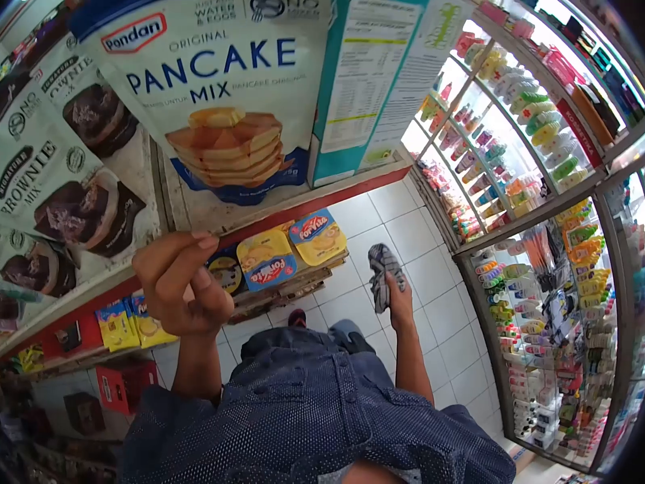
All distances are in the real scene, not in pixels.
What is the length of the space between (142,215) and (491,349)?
196.8 centimetres

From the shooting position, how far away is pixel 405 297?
1.831 ft

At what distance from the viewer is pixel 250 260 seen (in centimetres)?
49.5

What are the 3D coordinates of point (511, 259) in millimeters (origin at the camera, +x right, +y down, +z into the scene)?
(1420, 132, 1447)

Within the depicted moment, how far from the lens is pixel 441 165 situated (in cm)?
146.7

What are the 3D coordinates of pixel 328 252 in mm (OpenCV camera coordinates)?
(13, 23, 561)

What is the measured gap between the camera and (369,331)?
1.284m

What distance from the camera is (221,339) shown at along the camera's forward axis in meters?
1.337

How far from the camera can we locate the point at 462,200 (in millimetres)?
1401

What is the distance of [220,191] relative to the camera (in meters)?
0.181

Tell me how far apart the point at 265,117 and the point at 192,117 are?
4.2cm

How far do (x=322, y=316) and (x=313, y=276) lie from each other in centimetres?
49.9

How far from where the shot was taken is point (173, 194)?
7.79 inches

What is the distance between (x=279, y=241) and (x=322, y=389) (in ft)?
1.047

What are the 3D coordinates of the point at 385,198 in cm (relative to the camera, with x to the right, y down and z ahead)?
(41.7, -28.2, 157.6)

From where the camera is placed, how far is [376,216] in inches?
60.78

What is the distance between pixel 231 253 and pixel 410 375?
0.471 m
